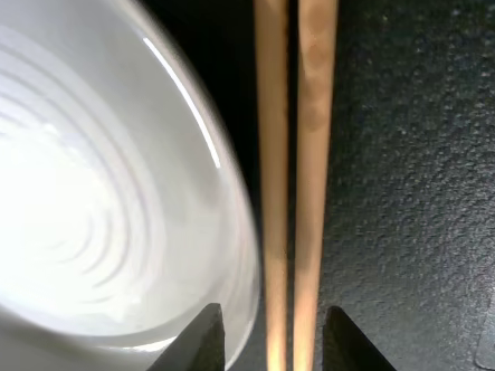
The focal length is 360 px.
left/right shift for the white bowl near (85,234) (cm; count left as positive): 6.6
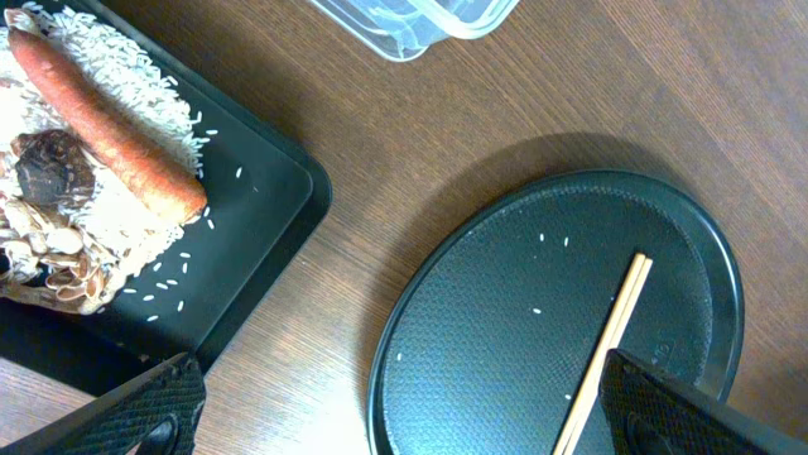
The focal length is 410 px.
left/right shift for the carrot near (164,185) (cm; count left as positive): 13.3
